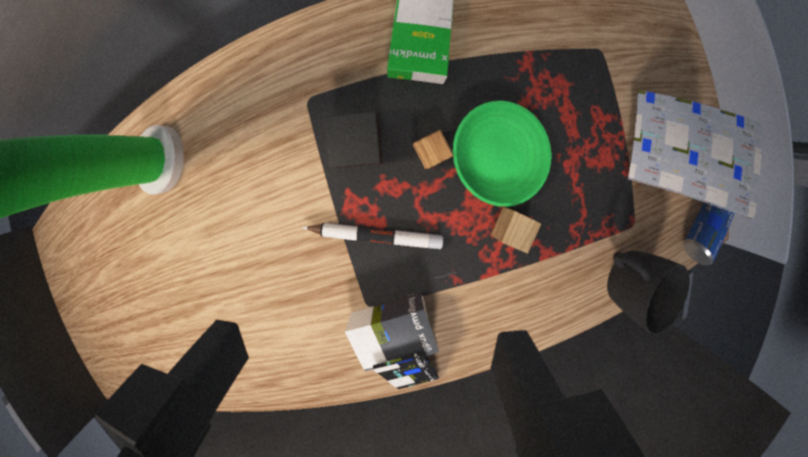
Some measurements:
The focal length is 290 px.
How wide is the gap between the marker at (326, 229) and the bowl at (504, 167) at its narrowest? 55 mm.
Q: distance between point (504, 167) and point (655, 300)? 302 mm.
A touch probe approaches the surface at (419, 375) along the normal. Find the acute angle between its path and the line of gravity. 32 deg.
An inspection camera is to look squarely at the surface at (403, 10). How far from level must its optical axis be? 90 deg.
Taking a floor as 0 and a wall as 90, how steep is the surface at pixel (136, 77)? 90 deg.
